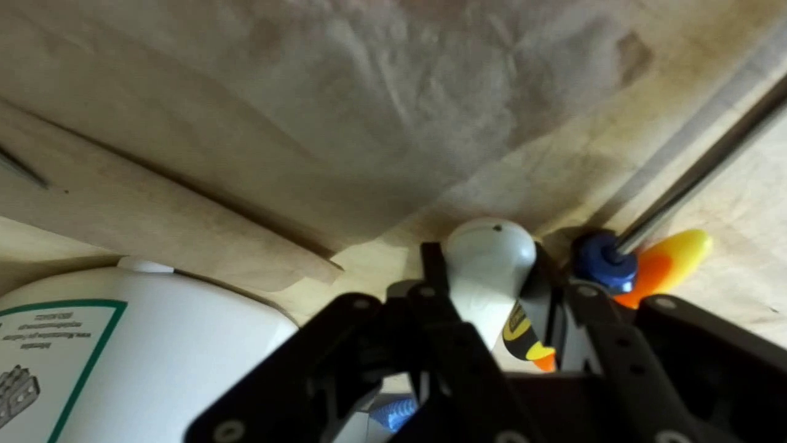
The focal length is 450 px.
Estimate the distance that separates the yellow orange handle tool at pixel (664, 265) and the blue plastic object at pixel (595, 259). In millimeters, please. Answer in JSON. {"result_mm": 25}
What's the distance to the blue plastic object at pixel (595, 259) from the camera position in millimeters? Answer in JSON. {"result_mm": 157}
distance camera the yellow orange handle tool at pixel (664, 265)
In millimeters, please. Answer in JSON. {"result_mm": 159}
